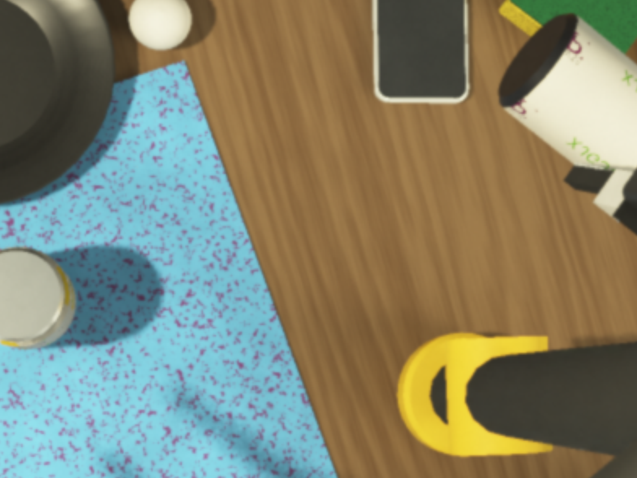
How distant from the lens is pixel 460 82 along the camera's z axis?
1146 millimetres

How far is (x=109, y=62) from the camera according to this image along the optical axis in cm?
110.4

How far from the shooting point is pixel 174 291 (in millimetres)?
1118

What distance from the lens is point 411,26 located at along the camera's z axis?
1.147 m

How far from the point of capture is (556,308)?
114.7cm

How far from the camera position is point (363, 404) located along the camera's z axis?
3.695 feet

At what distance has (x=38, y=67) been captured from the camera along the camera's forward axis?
3.670ft

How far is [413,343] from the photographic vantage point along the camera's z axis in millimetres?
1134

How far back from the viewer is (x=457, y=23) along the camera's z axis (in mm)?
1150
